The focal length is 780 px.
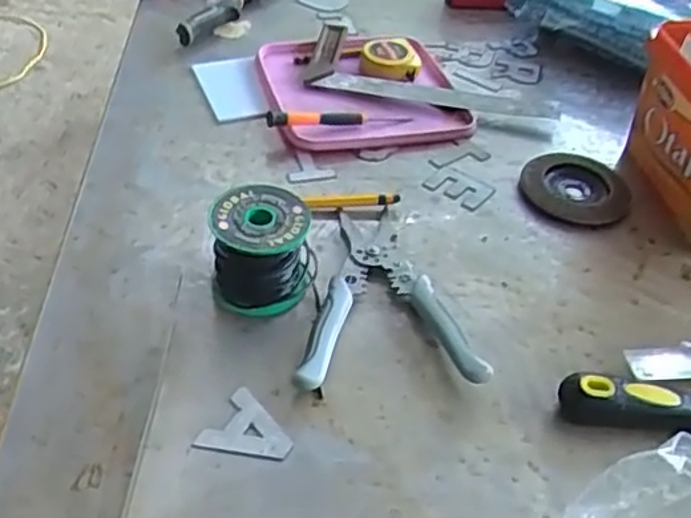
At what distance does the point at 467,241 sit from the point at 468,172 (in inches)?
3.79

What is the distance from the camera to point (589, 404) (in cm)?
51.1

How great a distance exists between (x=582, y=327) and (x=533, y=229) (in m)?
0.112

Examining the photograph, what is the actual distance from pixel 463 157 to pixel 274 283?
10.65 inches

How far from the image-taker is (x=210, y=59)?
80.3 centimetres

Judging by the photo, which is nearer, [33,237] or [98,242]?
[98,242]

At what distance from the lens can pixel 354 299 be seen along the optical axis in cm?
57.3

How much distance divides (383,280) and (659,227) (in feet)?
0.873

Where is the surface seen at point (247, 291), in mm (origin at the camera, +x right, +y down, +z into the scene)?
(-70, 23, 552)

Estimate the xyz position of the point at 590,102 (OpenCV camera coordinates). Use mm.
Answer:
(275, -175, 878)

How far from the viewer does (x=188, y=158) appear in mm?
702

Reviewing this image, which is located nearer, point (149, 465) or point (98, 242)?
point (149, 465)

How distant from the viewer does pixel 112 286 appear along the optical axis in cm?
57.0

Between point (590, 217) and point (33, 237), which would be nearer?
point (590, 217)

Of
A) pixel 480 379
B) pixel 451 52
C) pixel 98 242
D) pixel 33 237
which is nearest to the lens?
pixel 480 379

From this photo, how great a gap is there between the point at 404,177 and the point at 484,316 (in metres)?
0.179

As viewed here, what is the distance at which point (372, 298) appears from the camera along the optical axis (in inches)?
23.19

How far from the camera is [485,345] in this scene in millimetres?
559

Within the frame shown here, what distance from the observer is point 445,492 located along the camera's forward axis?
47.2 centimetres

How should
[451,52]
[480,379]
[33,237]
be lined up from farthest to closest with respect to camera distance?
1. [33,237]
2. [451,52]
3. [480,379]

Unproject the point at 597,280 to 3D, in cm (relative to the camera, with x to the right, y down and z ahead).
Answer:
(19.9, 1.7, 61.9)

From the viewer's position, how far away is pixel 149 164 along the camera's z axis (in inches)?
27.30

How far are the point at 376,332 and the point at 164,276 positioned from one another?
165 mm
